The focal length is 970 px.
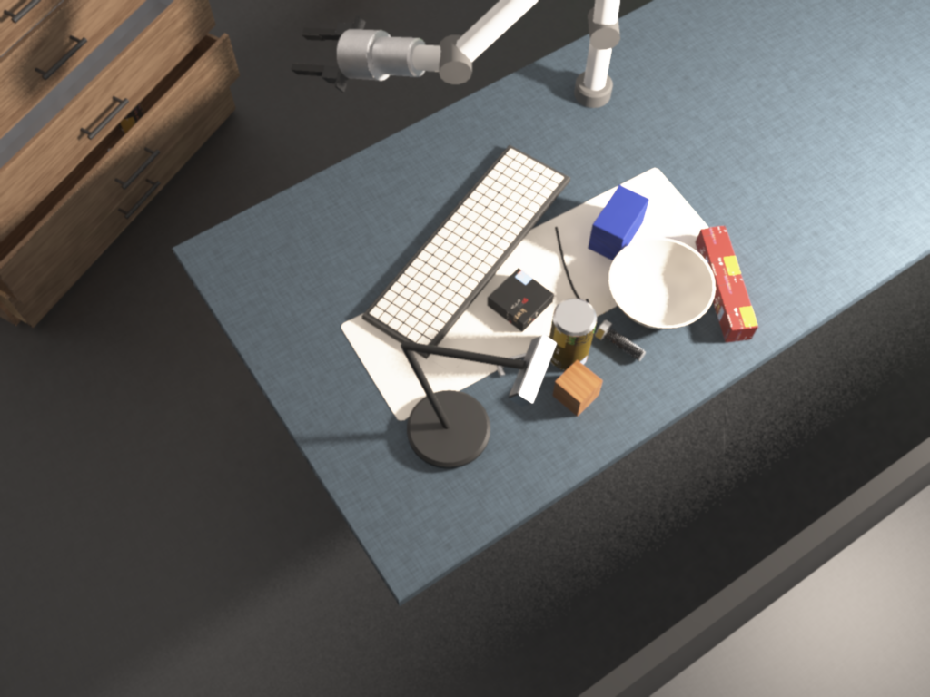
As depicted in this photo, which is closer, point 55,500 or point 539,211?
point 539,211

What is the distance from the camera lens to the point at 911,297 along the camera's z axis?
2322 millimetres

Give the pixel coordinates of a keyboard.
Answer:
[466,250]

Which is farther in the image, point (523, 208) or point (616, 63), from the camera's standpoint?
point (616, 63)

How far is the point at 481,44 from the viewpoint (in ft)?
5.017

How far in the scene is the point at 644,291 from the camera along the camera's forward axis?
161.6 cm

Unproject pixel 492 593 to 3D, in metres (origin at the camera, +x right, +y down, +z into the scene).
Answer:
(0.057, 0.500, 1.989)

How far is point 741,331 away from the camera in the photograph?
1547mm

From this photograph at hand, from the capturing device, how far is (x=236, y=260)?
5.414 feet

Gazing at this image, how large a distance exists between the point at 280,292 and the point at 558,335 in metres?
0.479

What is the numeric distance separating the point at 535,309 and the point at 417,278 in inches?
8.02

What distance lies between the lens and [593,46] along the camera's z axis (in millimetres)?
1677

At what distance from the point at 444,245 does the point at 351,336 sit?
223mm

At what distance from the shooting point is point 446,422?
1470 mm

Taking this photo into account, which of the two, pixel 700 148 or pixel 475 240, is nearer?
pixel 475 240

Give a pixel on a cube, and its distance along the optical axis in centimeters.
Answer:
(577, 387), 148.2 centimeters

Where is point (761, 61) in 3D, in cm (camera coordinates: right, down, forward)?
(56.8, -55.1, 186.5)

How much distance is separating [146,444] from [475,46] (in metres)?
1.165

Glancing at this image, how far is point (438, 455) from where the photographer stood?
4.804ft
